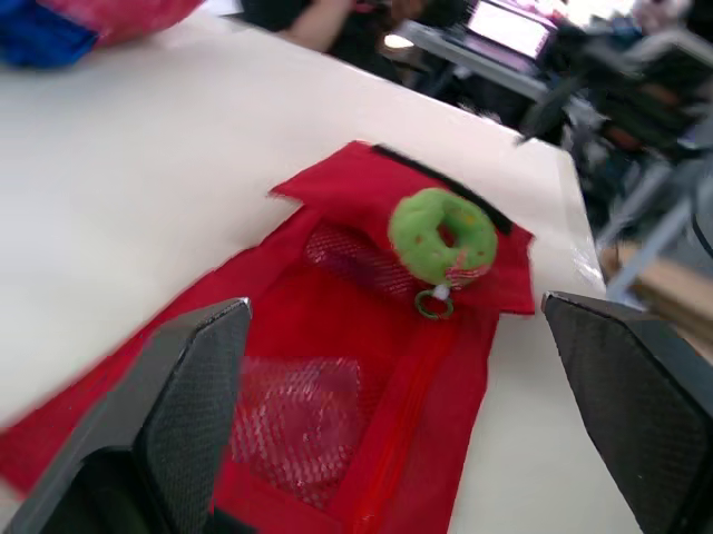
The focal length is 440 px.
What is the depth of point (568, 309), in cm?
9.3
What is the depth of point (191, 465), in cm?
6.8
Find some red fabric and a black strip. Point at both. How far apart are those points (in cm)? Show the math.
Red fabric: at (345, 188), depth ≈ 27.5 cm
Black strip: at (501, 221), depth ≈ 29.4 cm
Gap across the image ≈ 10.6 cm
Depth gap = 29.4 - 27.5 = 1.9 cm
Straight-line distance = sqrt(gap across the image^2 + depth gap^2) = sqrt(10.6^2 + 1.9^2) = 10.8 cm
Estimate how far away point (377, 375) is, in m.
0.24
